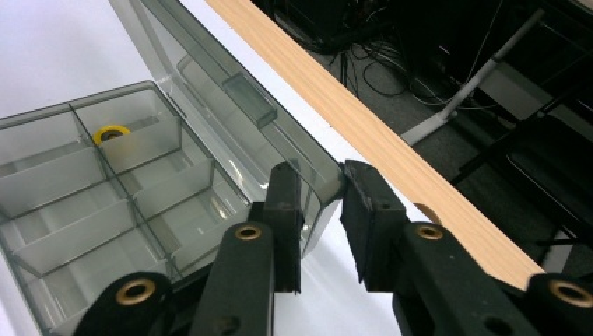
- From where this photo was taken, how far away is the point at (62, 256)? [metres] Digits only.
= 0.192
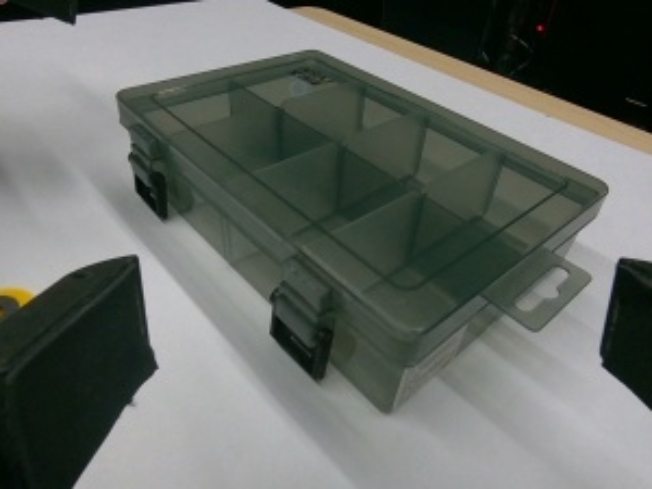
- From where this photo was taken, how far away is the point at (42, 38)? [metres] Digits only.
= 0.417
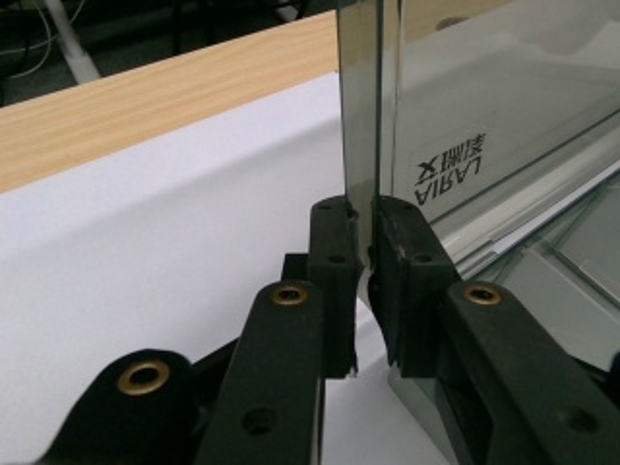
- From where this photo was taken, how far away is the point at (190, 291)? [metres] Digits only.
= 0.164
